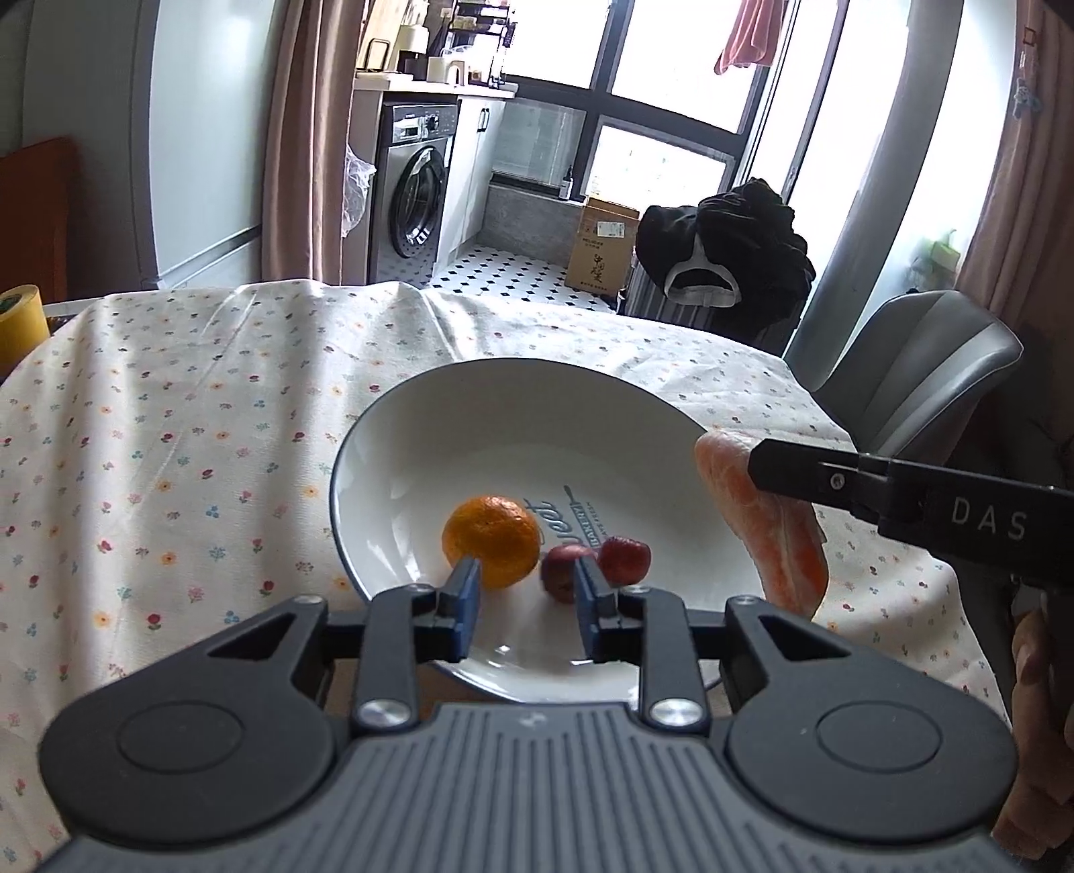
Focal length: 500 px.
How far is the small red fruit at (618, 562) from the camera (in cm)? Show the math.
Actual size ≈ 2.4 cm
Endpoints: (597, 556), (648, 570)
Size in pixels = √((648 - 597)² + (570 - 556)²) = 53 px
Distance = focal length · actual size / size in pixels = 500 · 2.4 / 53 = 22.6 cm
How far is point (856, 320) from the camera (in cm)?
103.1
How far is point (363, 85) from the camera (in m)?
1.09
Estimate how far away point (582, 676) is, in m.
0.18
